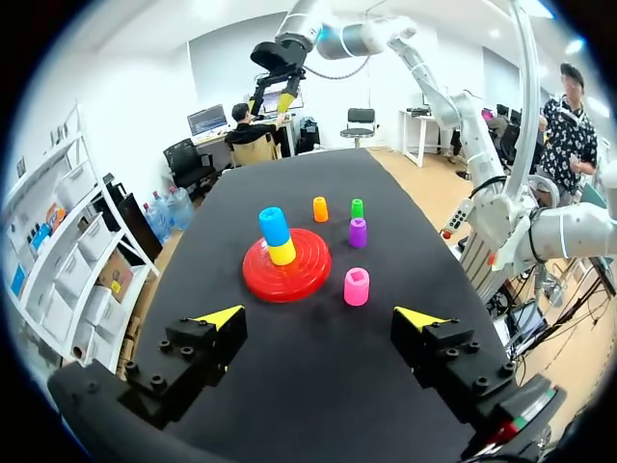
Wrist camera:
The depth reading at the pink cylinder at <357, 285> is 0.28 m.
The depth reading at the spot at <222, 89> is 2.50 m.
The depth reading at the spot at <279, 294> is 0.32 m.
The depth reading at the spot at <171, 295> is 0.35 m.
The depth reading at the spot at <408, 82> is 2.58 m.
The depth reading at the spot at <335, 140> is 3.24 m.
